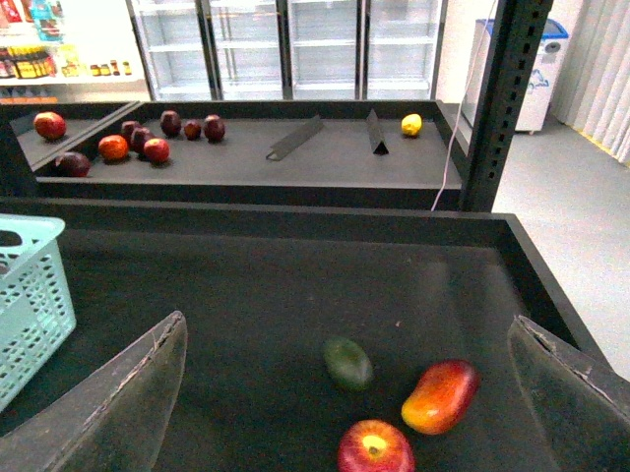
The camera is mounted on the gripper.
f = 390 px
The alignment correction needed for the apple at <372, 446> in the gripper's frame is 5.2 cm to the right and 32.3 cm down.
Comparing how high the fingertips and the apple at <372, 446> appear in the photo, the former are higher.
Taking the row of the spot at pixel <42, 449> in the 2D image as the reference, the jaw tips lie above it.
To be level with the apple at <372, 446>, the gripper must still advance 17.0 cm.
